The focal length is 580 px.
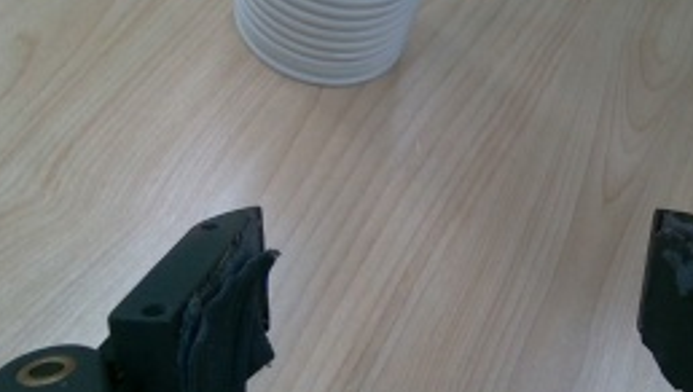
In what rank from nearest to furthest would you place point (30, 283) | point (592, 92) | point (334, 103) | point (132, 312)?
point (132, 312) < point (30, 283) < point (334, 103) < point (592, 92)

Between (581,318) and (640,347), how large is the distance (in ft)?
0.083

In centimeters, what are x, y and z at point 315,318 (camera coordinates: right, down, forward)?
(-1.0, 4.0, 19.1)

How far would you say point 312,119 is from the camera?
231mm

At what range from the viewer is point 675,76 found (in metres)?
0.280

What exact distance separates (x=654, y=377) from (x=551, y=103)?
123 millimetres

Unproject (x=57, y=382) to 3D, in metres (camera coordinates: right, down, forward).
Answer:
(-0.032, 0.021, 0.066)

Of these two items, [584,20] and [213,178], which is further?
[584,20]

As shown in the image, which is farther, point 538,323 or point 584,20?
point 584,20

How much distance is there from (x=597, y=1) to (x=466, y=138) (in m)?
0.125

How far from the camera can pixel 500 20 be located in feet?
0.908

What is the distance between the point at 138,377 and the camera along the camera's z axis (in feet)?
0.229

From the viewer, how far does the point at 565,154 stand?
243mm

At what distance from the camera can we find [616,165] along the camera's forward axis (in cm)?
24.5

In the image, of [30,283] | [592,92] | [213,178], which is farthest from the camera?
[592,92]

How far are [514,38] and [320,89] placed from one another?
100 millimetres

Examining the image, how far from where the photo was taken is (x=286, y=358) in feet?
0.602

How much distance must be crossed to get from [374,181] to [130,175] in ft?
0.282

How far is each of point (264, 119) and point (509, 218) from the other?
101 millimetres

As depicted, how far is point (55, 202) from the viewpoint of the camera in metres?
0.198

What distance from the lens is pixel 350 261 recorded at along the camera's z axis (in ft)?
0.667

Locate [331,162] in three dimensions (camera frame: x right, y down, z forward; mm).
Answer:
(-5, -12, 222)

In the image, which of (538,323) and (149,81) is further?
(149,81)
